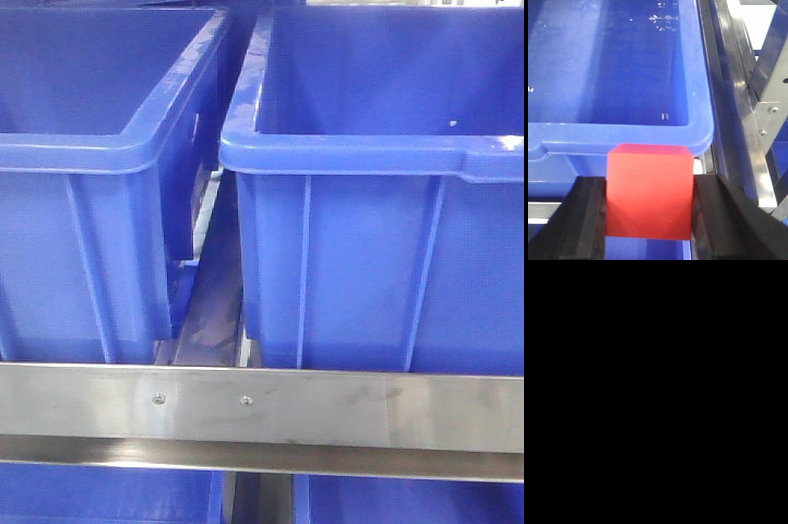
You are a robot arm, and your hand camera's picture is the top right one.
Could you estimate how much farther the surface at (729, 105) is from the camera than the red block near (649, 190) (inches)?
About 12.2 inches.

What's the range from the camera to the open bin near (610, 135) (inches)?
It's 7.1 inches away.

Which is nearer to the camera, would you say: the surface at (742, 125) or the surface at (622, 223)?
The surface at (622, 223) is nearer the lens.

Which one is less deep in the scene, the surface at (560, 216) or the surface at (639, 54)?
The surface at (560, 216) is nearer the lens.

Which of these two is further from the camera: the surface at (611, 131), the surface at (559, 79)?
The surface at (559, 79), by depth.

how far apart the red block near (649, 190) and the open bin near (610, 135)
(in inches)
My estimate is 3.4 inches.

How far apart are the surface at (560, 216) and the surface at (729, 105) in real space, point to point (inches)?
14.3 inches

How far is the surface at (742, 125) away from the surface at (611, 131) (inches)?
My estimate is 9.3 inches.

